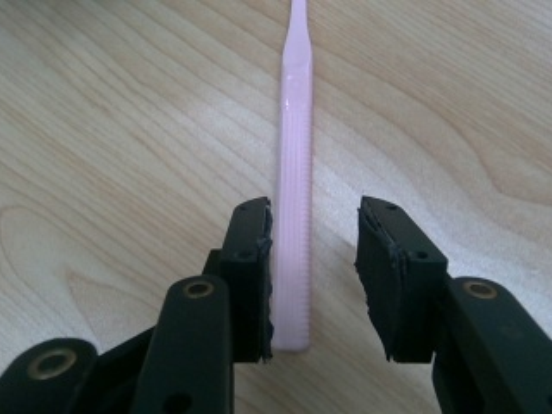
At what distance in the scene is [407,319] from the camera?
0.07 m

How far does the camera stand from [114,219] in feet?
0.48

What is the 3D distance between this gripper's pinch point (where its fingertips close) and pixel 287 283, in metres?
0.03

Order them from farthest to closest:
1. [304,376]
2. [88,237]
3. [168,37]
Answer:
[168,37] > [88,237] > [304,376]

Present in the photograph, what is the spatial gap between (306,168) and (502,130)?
7.4 cm

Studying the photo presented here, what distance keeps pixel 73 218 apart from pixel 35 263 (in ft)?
0.07

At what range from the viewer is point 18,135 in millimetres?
161

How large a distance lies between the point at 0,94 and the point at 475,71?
0.20m

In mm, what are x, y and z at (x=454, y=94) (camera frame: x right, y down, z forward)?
(69, -43, 142)

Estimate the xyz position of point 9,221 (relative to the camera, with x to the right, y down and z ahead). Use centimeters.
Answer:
(-10.6, 0.6, 15.0)

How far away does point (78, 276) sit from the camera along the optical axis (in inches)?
5.55

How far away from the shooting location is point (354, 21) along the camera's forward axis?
156 millimetres

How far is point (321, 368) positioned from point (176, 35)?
0.15 m

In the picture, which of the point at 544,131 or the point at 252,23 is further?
the point at 252,23

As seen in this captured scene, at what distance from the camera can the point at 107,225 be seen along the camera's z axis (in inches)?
5.71

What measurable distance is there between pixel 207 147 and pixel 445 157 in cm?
9.0

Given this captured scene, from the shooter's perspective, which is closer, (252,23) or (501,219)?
(501,219)

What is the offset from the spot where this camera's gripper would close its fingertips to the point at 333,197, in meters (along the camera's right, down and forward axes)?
(0.010, -0.010, 0.025)

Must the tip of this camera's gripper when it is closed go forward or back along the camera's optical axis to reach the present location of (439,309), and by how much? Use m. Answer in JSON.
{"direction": "back", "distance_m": 0.039}

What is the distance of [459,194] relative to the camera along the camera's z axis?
132 millimetres

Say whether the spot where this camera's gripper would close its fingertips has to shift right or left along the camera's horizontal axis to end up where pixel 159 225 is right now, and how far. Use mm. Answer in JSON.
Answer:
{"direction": "left", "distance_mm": 55}

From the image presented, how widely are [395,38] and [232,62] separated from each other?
6.8cm

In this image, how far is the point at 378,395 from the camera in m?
0.12

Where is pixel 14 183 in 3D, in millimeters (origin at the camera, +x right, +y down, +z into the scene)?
(-107, -10, 155)

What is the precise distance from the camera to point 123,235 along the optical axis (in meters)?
0.14

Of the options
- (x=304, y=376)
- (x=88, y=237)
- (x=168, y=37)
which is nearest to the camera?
(x=304, y=376)

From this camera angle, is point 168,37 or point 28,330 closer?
point 28,330
